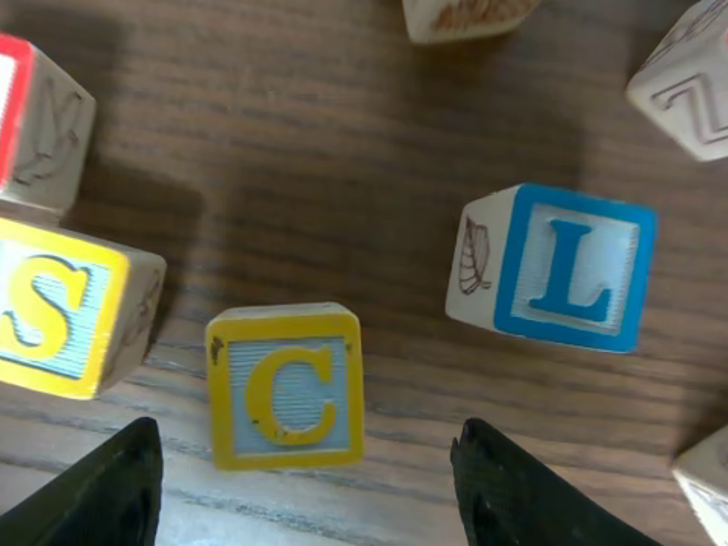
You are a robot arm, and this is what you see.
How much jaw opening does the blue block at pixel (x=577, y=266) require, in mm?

30 millimetres, roughly.

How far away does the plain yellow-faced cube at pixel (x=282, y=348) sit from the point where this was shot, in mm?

That's 94 millimetres.

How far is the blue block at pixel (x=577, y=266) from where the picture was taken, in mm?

97 millimetres, roughly.

